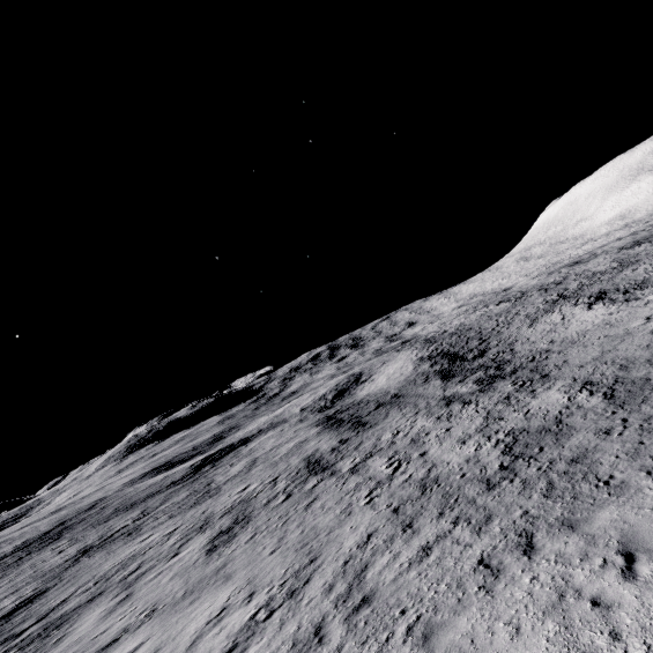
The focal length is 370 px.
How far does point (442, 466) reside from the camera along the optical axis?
53.9 feet

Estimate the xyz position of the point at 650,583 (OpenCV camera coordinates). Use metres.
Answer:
(5.14, 4.09, 5.64)

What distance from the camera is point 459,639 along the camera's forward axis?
6394mm

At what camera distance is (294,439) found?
39954mm

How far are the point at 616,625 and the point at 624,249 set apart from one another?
261 ft

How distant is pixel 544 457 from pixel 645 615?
27.2 ft

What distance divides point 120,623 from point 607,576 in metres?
18.5

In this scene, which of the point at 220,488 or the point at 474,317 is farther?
the point at 474,317

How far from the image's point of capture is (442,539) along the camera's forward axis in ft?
33.9

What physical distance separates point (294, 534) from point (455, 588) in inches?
404

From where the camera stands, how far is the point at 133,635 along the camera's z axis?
45.9 ft

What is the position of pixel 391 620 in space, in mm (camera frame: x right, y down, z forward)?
(1418, 6391, 7853)

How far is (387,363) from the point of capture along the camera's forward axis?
66.8 metres

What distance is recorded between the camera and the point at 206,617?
12.5 metres

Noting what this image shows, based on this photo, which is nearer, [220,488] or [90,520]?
[220,488]

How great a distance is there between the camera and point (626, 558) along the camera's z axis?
640 centimetres

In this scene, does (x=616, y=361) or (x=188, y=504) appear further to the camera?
(x=188, y=504)

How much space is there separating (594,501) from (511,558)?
2732mm

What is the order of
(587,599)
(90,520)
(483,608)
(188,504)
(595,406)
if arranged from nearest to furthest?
(587,599) → (483,608) → (595,406) → (188,504) → (90,520)

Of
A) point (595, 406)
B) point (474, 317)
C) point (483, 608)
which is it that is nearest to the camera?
point (483, 608)

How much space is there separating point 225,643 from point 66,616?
1583 cm

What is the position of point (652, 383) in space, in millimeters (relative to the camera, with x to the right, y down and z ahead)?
(14042, 2502, 15455)

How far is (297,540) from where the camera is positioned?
15.6m
